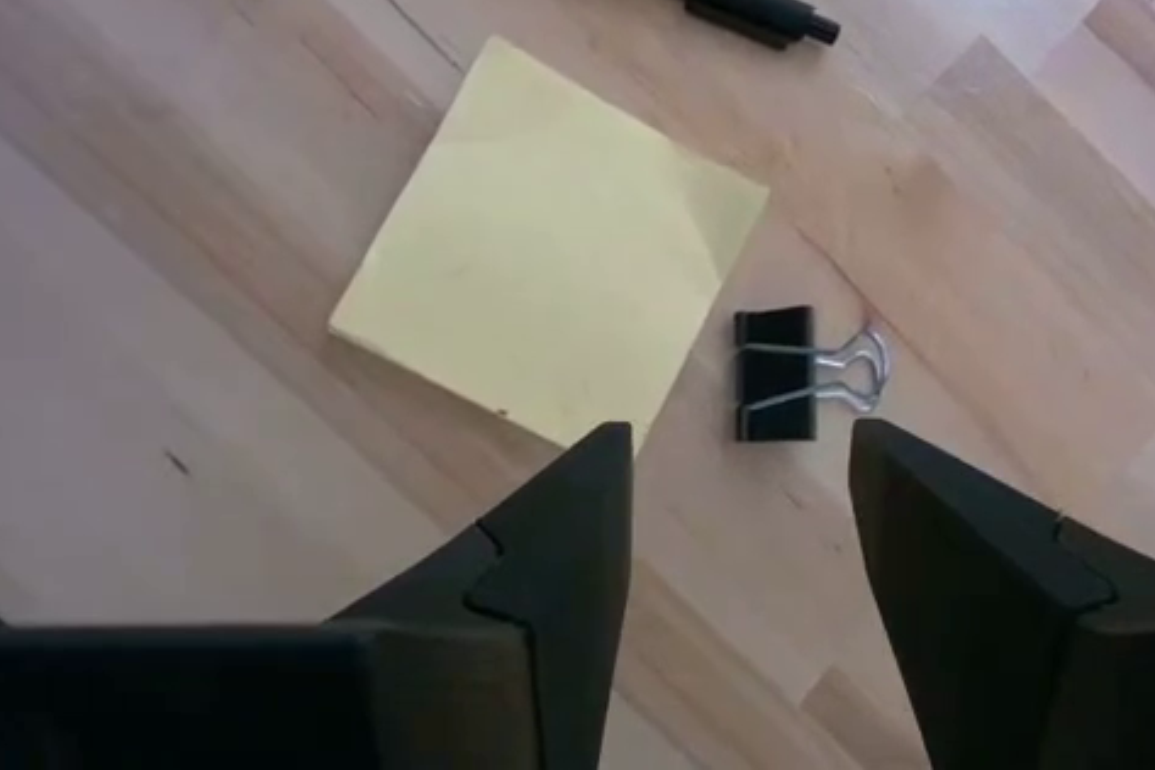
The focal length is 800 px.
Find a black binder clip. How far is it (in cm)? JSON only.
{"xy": [780, 391], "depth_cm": 19.4}
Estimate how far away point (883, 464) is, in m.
0.094
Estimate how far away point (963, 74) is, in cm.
23.2
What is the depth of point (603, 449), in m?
0.093
